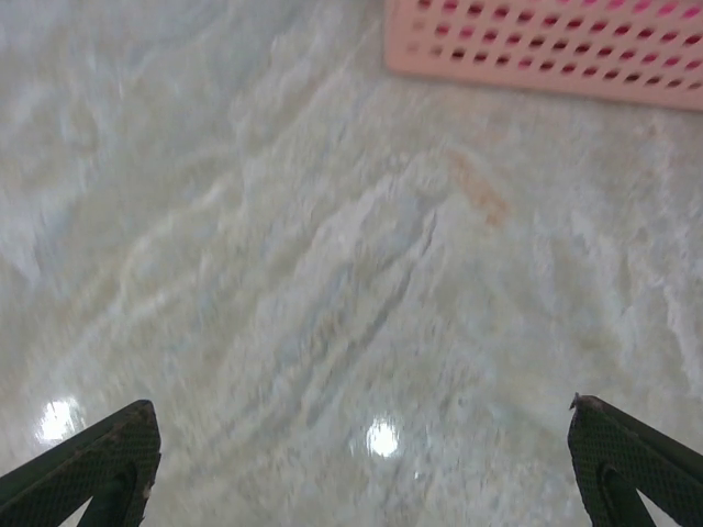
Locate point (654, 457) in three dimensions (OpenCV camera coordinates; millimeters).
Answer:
(47, 31, 68)

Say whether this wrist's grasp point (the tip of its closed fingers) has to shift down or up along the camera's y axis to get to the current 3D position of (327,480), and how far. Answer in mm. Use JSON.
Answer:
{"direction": "down", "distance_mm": 55}

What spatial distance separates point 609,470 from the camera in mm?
80

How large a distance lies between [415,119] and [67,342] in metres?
0.227

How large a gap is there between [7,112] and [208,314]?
0.176 meters

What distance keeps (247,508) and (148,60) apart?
267 millimetres

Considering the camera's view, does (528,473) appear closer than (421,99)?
Yes

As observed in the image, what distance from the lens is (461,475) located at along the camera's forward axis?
18.5cm

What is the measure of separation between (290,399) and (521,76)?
0.784 feet

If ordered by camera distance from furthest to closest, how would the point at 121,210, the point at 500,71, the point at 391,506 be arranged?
the point at 500,71 > the point at 121,210 > the point at 391,506

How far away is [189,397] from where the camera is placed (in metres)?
0.188

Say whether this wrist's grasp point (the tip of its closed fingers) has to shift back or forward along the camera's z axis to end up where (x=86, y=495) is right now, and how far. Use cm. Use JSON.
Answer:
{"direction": "back", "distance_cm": 2.4}

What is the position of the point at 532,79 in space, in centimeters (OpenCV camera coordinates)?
(11.3, -11.9, 27.4)

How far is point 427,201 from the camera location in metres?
0.248

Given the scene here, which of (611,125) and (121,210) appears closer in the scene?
(121,210)

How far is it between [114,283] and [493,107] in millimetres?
251

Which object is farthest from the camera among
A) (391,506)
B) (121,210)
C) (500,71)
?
(500,71)

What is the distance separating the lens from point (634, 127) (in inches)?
11.52

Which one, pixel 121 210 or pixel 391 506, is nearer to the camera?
pixel 391 506

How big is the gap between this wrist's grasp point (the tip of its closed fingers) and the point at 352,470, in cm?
10.2

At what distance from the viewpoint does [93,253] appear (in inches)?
8.41

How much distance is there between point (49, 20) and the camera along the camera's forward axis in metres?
0.282

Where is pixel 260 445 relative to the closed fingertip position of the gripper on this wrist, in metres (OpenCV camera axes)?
(-0.042, 0.042, 0.088)

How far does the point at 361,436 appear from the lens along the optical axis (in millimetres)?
188

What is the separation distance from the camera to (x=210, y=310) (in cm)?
20.7

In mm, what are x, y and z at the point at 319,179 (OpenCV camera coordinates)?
(-21, -49, 247)

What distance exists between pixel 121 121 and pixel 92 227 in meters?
0.073
